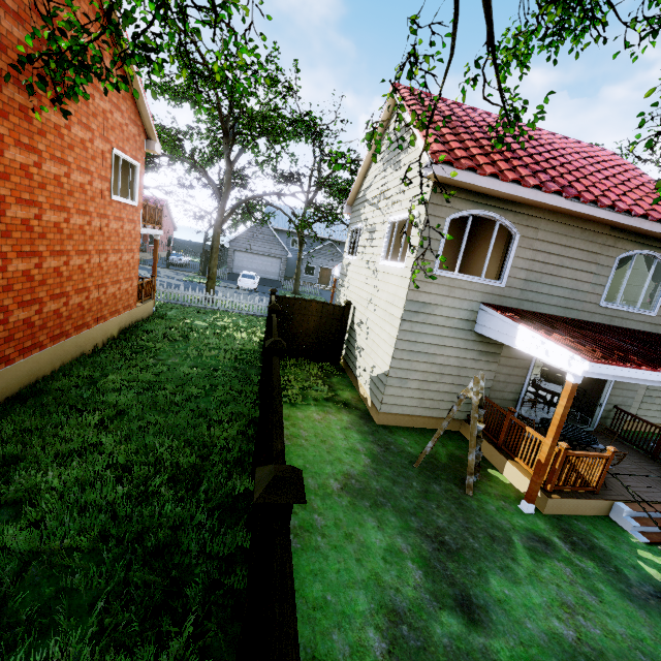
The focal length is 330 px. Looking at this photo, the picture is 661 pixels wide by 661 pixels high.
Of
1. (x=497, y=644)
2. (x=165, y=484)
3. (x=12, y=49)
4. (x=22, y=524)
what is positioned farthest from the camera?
(x=12, y=49)

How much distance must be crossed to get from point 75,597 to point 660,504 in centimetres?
1018

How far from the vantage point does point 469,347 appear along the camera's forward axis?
8625 millimetres

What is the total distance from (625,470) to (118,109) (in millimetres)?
16321

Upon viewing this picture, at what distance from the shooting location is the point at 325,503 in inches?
221

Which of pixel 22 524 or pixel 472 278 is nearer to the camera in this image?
pixel 22 524

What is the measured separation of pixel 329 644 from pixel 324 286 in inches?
1508

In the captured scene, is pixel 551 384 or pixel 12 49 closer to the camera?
pixel 12 49

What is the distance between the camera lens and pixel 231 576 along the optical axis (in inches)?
157

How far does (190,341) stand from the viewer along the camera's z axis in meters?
12.6

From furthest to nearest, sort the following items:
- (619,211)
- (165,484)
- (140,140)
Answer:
(140,140)
(619,211)
(165,484)

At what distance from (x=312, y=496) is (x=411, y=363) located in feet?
13.7

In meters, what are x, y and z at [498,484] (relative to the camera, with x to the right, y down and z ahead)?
(3.59, 3.30, 7.06)

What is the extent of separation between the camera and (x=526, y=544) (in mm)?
5527

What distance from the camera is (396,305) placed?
8508mm

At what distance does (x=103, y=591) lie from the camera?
3676mm

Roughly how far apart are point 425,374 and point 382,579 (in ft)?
16.5

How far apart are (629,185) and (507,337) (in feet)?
21.4

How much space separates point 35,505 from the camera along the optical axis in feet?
14.9

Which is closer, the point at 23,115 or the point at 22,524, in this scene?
the point at 22,524

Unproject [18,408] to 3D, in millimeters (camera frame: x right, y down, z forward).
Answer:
(-5871, 1465, 6211)

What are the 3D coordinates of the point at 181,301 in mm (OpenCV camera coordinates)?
(-8178, -1613, 18109)

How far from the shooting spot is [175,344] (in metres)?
11.9
